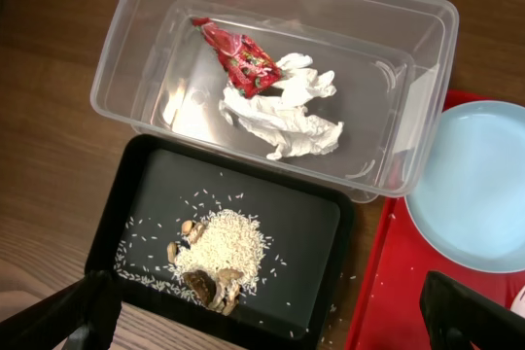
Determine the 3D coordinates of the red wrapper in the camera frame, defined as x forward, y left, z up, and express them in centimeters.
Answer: 36.3, 1.9, 11.9
